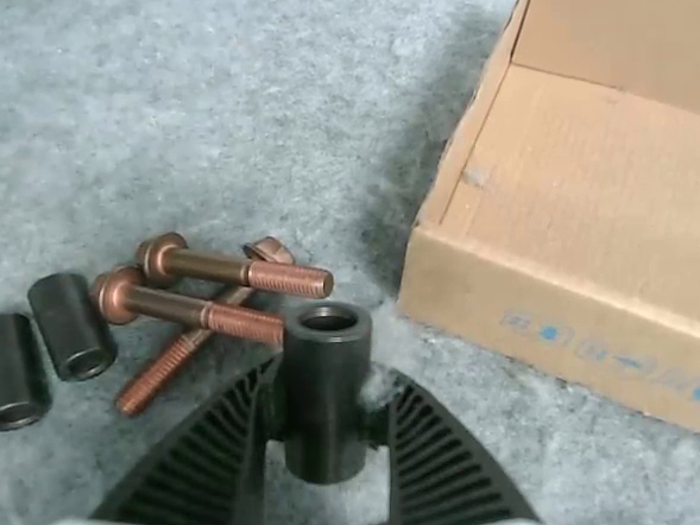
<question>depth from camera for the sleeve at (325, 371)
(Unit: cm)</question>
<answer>roughly 11.1 cm</answer>
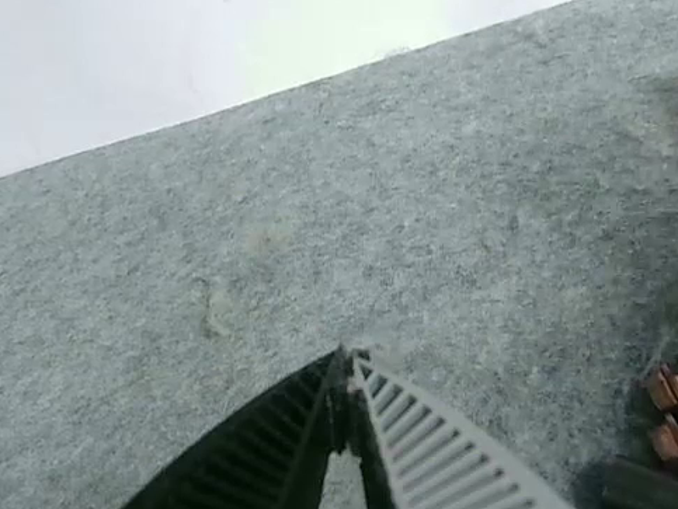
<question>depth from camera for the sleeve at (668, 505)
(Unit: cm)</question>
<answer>roughly 16.7 cm</answer>
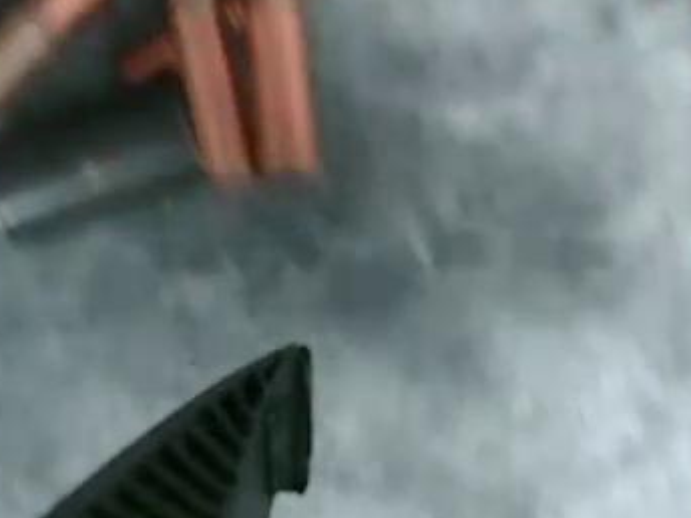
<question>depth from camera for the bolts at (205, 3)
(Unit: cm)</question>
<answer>roughly 14.1 cm</answer>
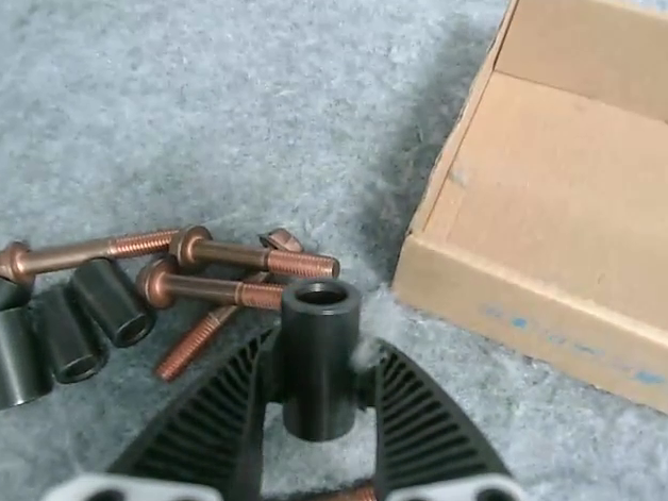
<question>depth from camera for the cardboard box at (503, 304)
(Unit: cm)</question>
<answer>roughly 16.0 cm</answer>
